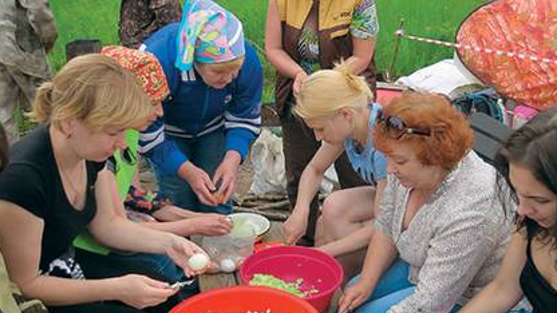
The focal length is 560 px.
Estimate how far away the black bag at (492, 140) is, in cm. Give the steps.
Edge pixels: (468, 117), (506, 140)
Physical span ≈ 24.8 cm
Apparent span = √((506 − 468)² + (140 − 117)²) = 44 px
Distance from the camera = focal length × physical span ÷ apparent span = 560 × 24.8 ÷ 44 = 315.6 cm
